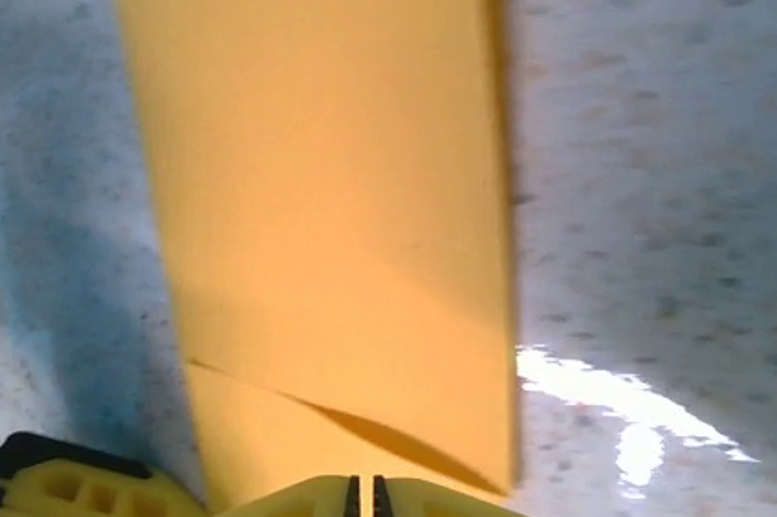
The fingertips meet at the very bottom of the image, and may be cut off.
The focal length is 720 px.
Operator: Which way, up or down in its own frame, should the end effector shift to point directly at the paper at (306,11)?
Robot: up
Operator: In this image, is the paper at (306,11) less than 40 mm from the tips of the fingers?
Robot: no
